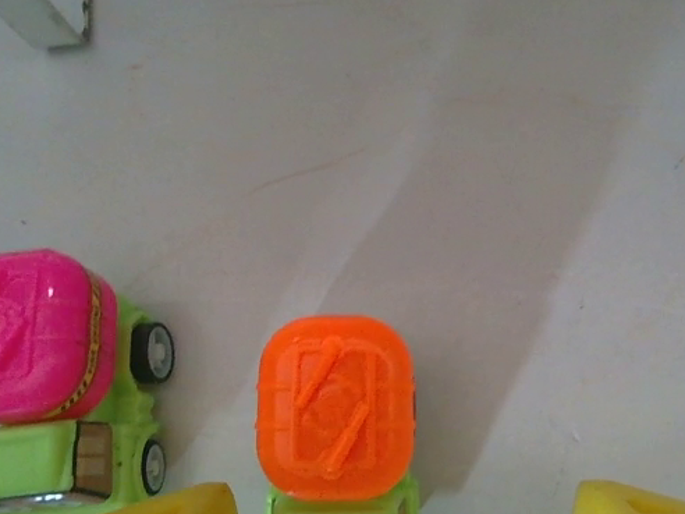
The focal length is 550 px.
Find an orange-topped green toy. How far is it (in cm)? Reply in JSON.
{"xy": [336, 389], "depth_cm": 8.4}
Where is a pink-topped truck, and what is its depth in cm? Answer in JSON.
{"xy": [54, 358], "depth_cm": 8.8}
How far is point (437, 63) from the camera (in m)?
0.134
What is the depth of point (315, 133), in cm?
13.0
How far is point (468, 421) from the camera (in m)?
0.118
